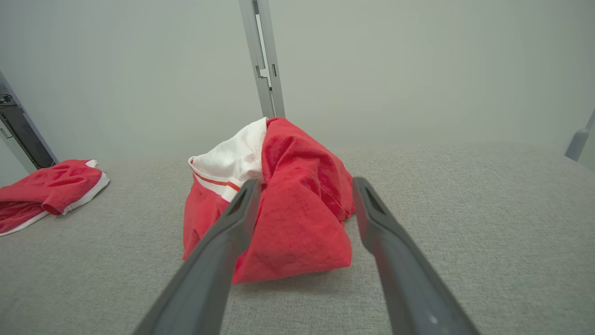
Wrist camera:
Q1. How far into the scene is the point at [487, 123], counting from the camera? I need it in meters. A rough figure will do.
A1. approx. 0.68 m

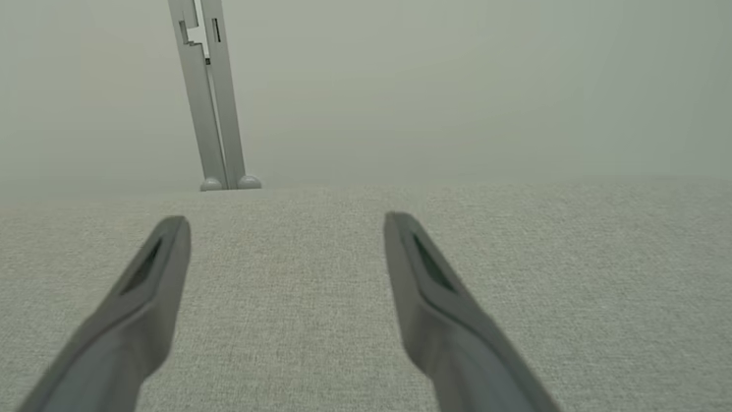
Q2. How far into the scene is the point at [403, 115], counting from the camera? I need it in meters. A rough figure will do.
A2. approx. 0.77 m

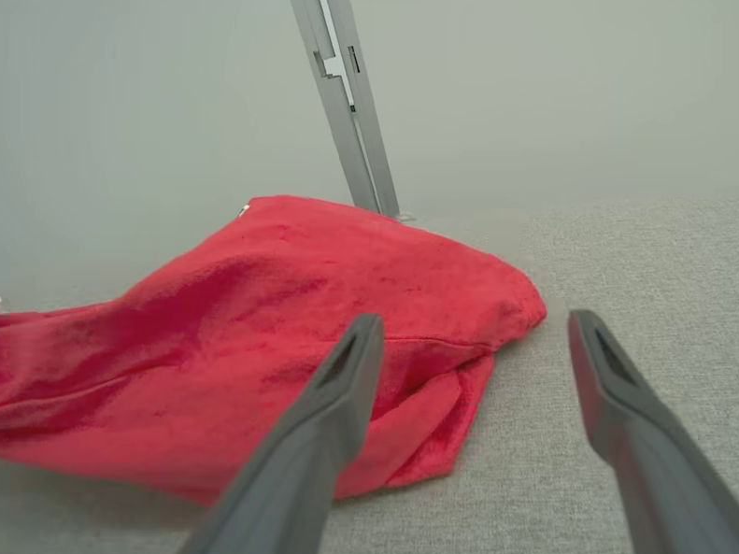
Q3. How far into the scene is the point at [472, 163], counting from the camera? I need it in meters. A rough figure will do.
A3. approx. 0.71 m

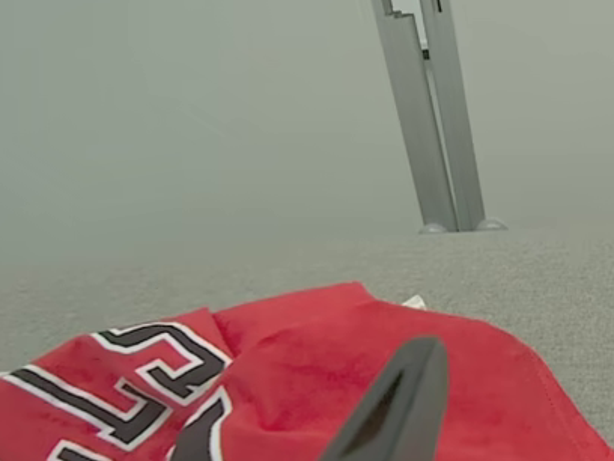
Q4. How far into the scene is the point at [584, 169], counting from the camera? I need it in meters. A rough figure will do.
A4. approx. 0.76 m

